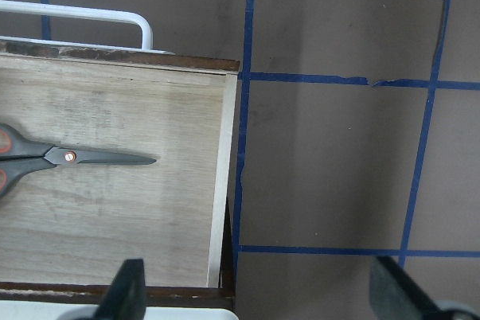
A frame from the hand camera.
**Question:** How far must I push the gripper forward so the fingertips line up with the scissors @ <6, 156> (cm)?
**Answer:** The scissors @ <6, 156> is 18.5cm ahead.

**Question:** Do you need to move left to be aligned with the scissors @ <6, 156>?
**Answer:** Yes.

